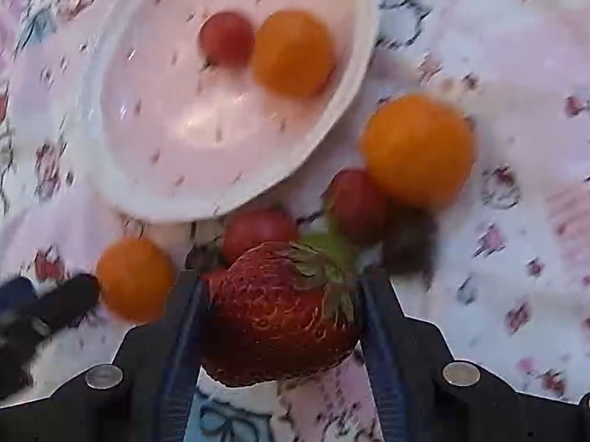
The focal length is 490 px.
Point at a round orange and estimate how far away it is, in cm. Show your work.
Location: (415, 144)
Opposite edges: (363, 129), (470, 170)
Size in pixels = √((470 - 363)² + (170 - 129)²) = 115 px
True size ≈ 4.3 cm
Depth = focal length × true size / size in pixels = 490 × 4.3 / 115 = 18.3 cm
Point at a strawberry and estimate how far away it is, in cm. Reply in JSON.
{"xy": [282, 320], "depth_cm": 10.0}
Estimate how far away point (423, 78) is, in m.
0.208
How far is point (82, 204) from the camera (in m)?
0.284
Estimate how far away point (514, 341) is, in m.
0.148
